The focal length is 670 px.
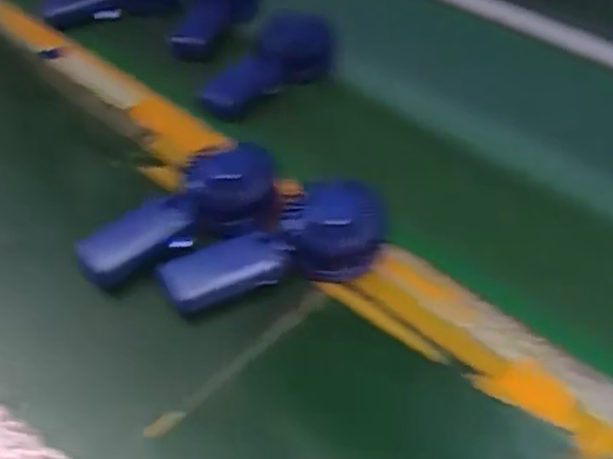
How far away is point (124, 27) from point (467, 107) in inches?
15.55

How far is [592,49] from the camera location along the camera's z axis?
31.68 inches

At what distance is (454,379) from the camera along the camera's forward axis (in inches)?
18.71

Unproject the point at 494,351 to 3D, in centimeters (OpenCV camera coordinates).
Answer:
(13.7, 8.9, 48.9)

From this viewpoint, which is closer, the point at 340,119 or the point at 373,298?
the point at 373,298

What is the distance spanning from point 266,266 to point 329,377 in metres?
0.096

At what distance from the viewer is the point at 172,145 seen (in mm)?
631

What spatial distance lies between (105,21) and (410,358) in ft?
1.751

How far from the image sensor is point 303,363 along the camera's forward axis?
19.83 inches

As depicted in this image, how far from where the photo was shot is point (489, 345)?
1.619 feet

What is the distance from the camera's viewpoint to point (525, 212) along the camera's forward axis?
1.963 ft

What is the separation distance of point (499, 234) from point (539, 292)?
0.063 metres

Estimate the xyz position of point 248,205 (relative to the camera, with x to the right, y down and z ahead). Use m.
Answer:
(-0.048, -0.020, 0.554)

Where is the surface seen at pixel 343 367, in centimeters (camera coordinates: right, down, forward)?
(2.7, 10.1, 48.9)

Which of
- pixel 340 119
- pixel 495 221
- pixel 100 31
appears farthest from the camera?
pixel 100 31

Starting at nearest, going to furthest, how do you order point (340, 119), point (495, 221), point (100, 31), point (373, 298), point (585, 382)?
1. point (585, 382)
2. point (373, 298)
3. point (495, 221)
4. point (340, 119)
5. point (100, 31)

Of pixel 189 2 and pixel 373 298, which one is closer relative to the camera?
pixel 373 298

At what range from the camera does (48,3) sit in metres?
0.790

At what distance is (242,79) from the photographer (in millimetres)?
696

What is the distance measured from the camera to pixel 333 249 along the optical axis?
0.519 meters

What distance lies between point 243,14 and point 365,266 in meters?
0.406

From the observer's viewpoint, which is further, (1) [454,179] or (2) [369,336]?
(1) [454,179]

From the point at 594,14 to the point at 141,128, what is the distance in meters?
0.992
